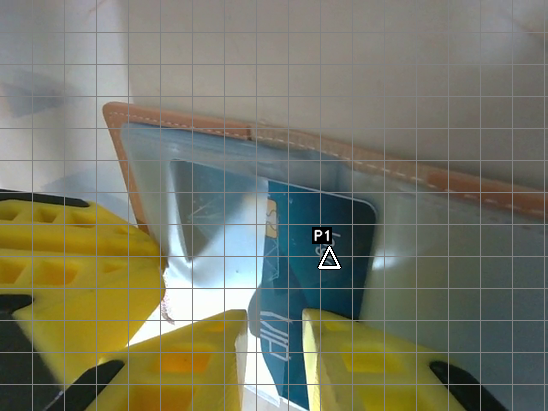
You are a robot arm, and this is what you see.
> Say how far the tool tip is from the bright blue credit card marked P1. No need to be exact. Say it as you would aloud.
twenty-eight millimetres
